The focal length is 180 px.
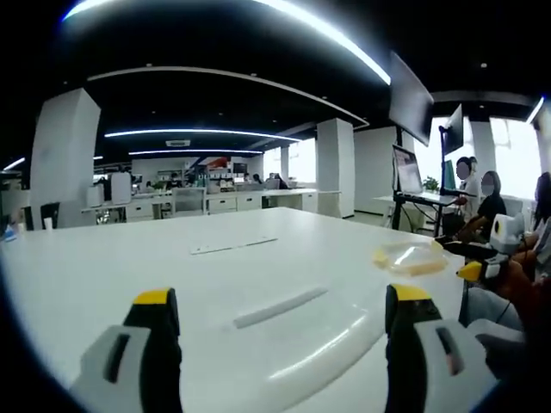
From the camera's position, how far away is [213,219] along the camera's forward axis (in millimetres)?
929

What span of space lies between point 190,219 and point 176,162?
5809 millimetres

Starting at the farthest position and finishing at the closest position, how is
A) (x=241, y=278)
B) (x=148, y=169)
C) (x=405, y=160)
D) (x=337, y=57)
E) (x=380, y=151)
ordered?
(x=148, y=169) → (x=380, y=151) → (x=337, y=57) → (x=405, y=160) → (x=241, y=278)

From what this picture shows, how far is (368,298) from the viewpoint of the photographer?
261mm

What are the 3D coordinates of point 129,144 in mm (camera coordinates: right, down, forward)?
(-4607, -1890, 3910)

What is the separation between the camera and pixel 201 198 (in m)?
2.095

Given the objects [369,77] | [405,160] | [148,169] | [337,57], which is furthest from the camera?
[148,169]

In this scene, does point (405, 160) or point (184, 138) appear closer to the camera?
point (405, 160)

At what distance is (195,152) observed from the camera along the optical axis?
584.5 centimetres

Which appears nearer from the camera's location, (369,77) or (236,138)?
(369,77)

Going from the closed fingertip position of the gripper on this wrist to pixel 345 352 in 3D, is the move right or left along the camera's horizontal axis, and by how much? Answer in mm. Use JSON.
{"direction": "right", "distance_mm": 84}

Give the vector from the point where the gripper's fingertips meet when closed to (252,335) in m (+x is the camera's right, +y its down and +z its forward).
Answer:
(-0.033, 0.124, 0.070)

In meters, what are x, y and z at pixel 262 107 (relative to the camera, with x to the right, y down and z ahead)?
(-0.380, -2.207, 3.632)

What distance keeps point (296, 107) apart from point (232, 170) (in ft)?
8.674

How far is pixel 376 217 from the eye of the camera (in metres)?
4.370

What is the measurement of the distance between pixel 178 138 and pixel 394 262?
5853mm

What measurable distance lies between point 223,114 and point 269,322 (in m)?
4.381

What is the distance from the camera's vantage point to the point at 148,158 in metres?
4.967

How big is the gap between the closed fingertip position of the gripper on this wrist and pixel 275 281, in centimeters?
24.3

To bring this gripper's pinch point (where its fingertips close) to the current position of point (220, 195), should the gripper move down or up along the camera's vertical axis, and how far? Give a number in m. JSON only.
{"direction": "up", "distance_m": 0.201}

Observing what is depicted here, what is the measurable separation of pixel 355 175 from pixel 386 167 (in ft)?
3.389

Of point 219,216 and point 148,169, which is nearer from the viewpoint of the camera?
point 219,216

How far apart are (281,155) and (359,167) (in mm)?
2685

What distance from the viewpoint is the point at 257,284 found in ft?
1.090

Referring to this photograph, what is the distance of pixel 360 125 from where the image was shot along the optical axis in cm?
462.5

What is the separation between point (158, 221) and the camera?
2.831 feet

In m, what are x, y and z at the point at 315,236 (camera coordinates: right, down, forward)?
(0.134, 0.113, 0.649)
